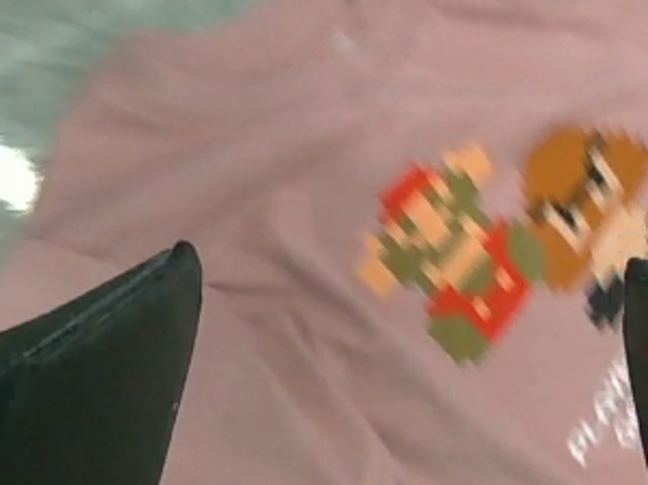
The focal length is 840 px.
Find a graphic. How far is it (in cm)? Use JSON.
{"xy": [586, 177], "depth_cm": 48.5}
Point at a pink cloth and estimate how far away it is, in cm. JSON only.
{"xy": [501, 91], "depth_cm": 46.7}
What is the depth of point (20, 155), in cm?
34.5
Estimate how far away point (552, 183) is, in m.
0.47
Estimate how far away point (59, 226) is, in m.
0.35
